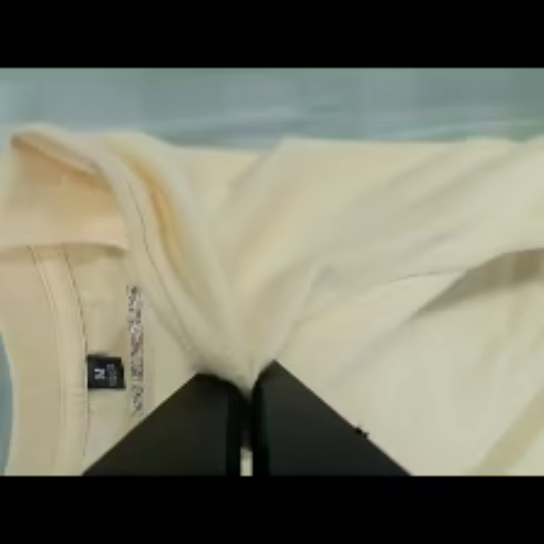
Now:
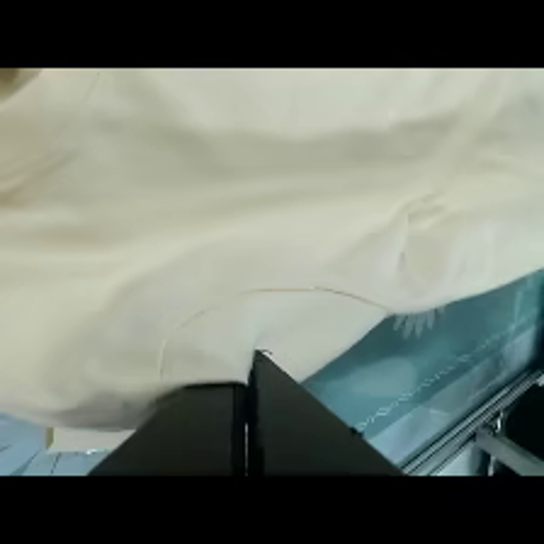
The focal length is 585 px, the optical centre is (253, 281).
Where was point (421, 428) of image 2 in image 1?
out of view
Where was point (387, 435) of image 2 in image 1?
out of view
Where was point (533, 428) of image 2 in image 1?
out of view
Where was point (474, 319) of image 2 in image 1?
out of view
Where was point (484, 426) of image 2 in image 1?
out of view
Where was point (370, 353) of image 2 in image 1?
out of view
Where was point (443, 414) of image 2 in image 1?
out of view
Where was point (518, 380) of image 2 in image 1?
out of view
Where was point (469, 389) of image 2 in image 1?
out of view
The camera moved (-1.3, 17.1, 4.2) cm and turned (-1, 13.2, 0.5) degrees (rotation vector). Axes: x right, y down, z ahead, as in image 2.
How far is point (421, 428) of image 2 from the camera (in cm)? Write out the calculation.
In image 1: out of view, so can't triangulate
Estimated depth ≈ 54.6 cm
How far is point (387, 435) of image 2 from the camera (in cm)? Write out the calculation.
In image 1: out of view, so can't triangulate
Estimated depth ≈ 50.3 cm
